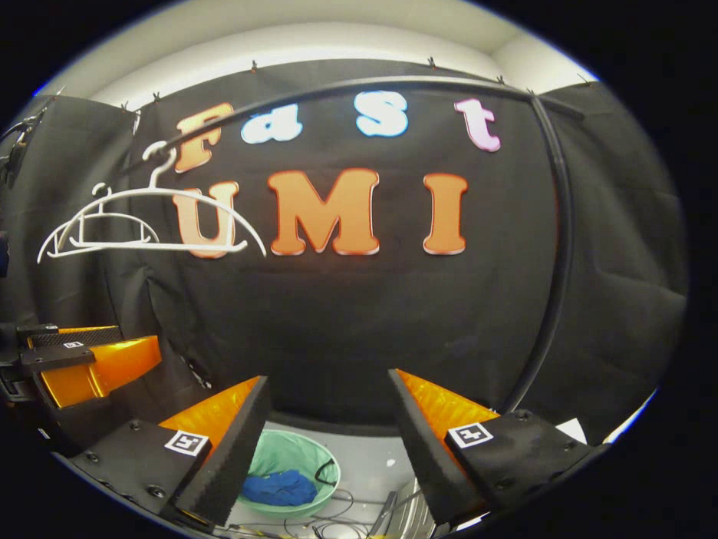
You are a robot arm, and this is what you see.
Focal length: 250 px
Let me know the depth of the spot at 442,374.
The depth is 957 millimetres.

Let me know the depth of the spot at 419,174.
The depth is 815 millimetres.

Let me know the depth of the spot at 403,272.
The depth is 873 millimetres.

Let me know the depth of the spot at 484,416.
The depth is 85 millimetres.

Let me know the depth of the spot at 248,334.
The depth is 927 millimetres.

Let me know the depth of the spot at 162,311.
The depth is 833 millimetres.

